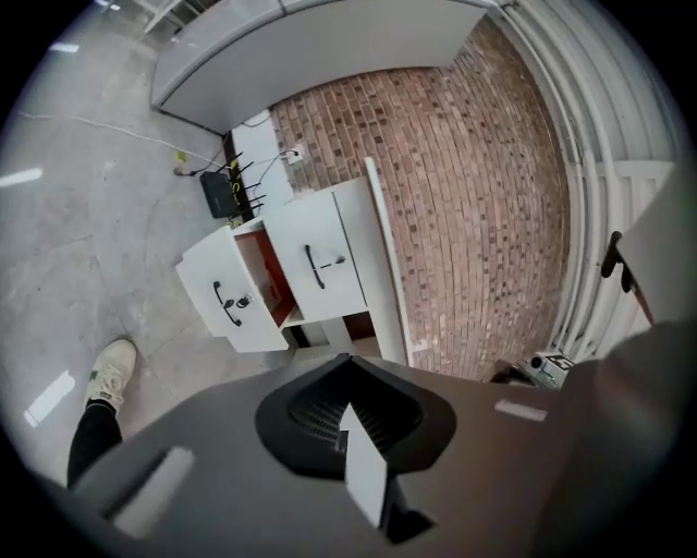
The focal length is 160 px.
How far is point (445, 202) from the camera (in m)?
0.820
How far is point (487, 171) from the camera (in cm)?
72.2
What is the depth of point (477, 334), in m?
1.093
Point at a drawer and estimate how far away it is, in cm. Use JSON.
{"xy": [306, 231], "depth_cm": 36.2}
